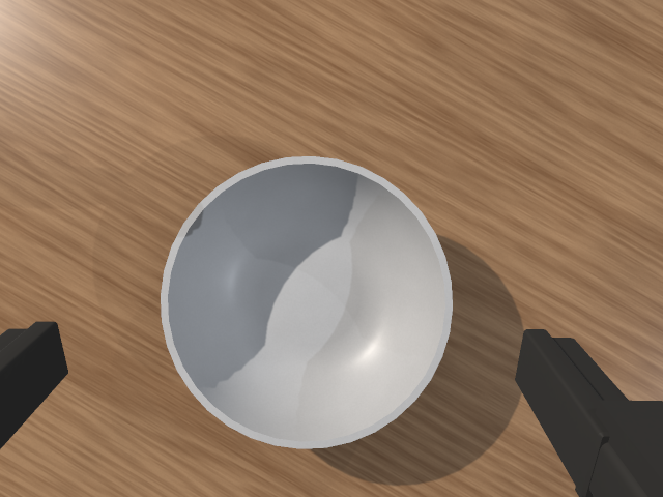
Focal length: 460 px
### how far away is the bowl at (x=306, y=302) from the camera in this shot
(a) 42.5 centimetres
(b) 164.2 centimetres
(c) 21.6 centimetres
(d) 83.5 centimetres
(c) 21.6 centimetres

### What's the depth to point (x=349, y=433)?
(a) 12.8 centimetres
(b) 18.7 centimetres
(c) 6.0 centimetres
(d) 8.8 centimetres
(b) 18.7 centimetres

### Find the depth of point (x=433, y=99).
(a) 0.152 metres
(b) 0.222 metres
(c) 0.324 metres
(b) 0.222 metres

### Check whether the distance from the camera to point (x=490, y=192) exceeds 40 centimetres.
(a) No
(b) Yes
(a) No

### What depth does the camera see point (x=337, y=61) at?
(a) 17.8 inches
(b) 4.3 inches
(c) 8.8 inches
(c) 8.8 inches

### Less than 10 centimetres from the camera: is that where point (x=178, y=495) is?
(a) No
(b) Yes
(a) No

